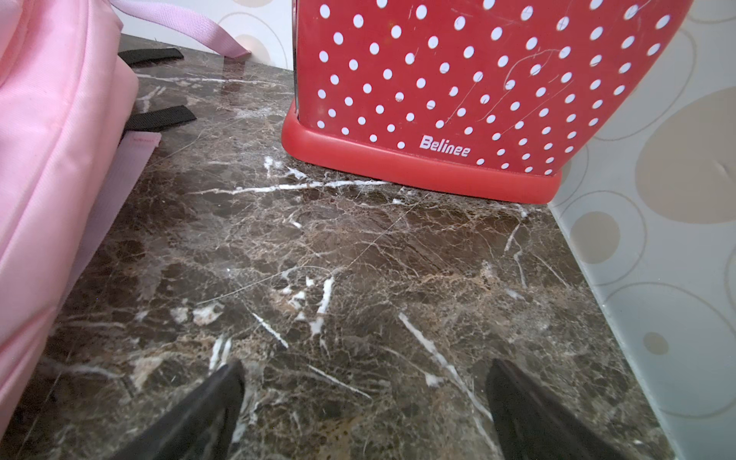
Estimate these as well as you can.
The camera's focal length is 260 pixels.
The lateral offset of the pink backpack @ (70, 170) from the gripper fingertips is 14.6 cm left.
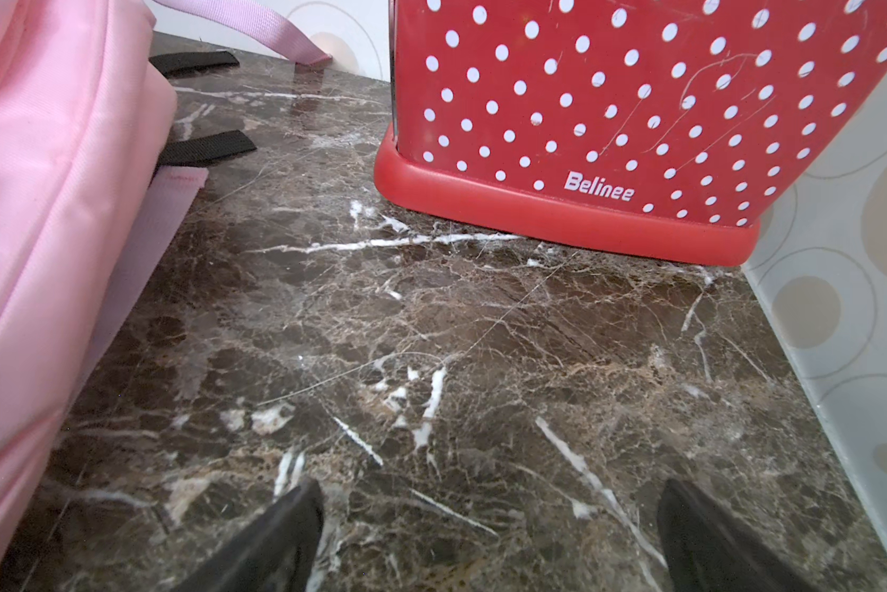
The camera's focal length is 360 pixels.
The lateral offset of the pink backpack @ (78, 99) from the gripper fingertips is 16.5 cm left.
